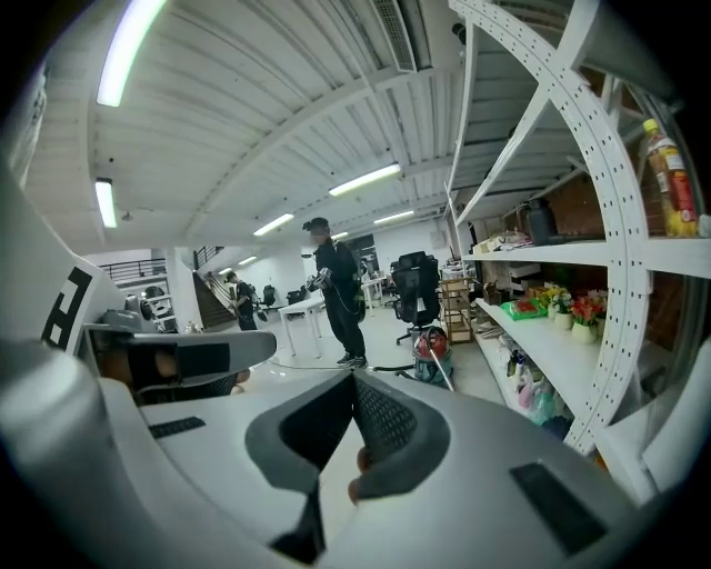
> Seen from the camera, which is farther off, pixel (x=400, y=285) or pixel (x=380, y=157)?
pixel (x=380, y=157)
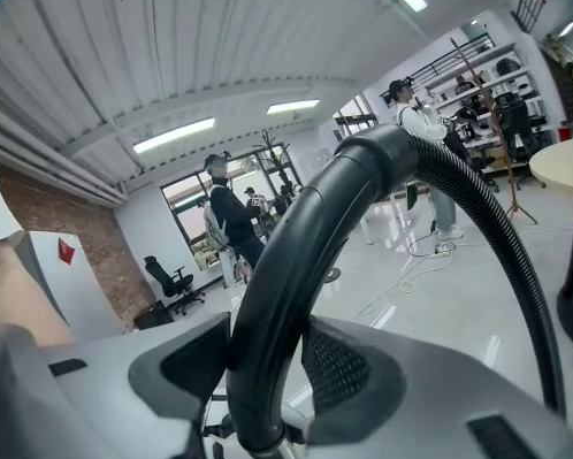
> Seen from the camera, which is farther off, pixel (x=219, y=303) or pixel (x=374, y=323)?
pixel (x=219, y=303)
